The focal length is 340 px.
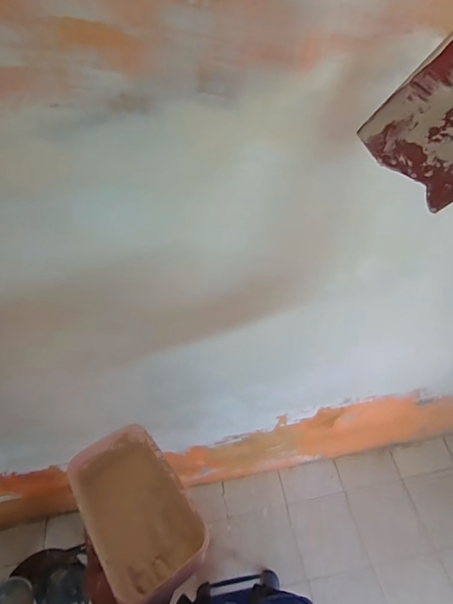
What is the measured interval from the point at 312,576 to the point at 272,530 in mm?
244

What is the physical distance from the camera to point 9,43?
277 millimetres

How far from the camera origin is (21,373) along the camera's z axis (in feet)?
2.369

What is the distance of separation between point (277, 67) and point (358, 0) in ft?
0.266

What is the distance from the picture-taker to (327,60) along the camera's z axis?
332mm

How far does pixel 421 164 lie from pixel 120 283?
0.511 meters

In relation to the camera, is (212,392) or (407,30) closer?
(407,30)

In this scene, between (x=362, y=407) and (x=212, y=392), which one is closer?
(x=212, y=392)

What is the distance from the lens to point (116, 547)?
419 mm

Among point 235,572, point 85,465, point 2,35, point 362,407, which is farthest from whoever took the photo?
point 362,407

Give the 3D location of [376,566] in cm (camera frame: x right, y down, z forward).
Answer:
(69.7, 123.4, 159.5)

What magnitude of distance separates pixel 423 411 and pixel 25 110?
2.015 m

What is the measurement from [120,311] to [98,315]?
41 mm

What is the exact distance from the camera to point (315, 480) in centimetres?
178.8

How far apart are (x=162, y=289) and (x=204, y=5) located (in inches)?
17.80

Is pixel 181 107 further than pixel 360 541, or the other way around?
pixel 360 541

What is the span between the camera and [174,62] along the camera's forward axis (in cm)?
31.2

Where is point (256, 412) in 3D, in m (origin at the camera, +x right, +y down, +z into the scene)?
(0.097, 0.367, 1.125)

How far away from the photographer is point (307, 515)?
1.707 m

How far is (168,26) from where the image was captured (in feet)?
0.950

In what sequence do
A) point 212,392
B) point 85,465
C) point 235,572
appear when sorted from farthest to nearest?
point 235,572, point 212,392, point 85,465

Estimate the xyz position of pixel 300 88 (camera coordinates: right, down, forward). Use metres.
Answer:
(0.074, -0.215, 0.347)

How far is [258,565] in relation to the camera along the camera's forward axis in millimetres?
1623
